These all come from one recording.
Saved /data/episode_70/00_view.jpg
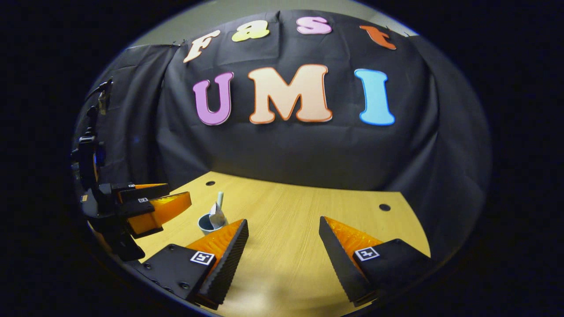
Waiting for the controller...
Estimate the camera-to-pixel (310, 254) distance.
11.2 in
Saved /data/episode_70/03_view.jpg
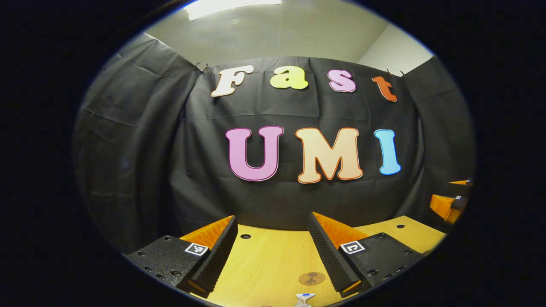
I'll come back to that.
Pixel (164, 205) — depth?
22.5 in
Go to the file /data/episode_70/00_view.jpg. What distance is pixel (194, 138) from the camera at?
26.1 in
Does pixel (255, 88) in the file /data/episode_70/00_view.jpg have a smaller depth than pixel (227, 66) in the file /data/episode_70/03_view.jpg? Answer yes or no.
yes
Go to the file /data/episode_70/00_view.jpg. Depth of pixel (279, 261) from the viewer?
10.6 in
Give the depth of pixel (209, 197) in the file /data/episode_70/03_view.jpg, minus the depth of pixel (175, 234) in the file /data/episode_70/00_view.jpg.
13.7 in
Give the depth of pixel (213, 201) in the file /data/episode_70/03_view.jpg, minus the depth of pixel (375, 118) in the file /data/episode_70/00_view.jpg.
8.5 in
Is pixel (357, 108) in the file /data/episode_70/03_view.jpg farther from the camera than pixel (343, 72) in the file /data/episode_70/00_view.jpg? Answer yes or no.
yes
